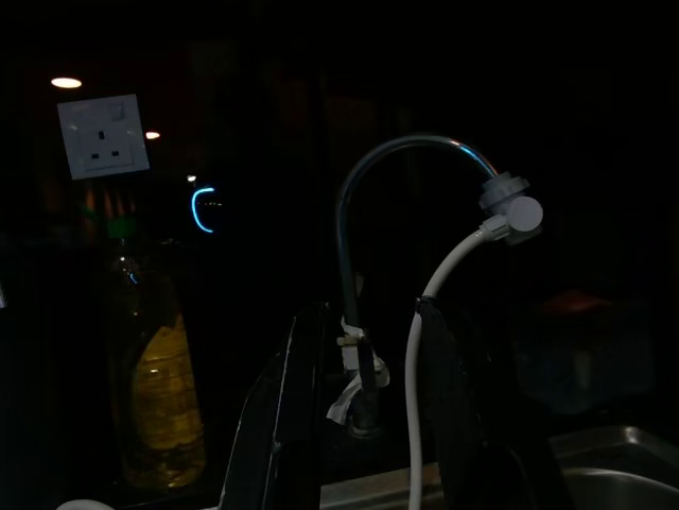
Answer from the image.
In this image, the depth of the surface at <117, 262> is roughly 39.3 cm.
The camera's distance to the surface at <116, 131> comes out to 43.9 cm.
Measured from the camera, the surface at <262, 388> is 7.6 cm away.
Judging by eye, the surface at <275, 462> is 6.2 cm from the camera.
The estimated distance from the surface at <375, 495> to the surface at <116, 131> is 43.8 cm.
The actual distance between the surface at <275, 462> and the surface at <262, 388> is close to 1.6 cm.
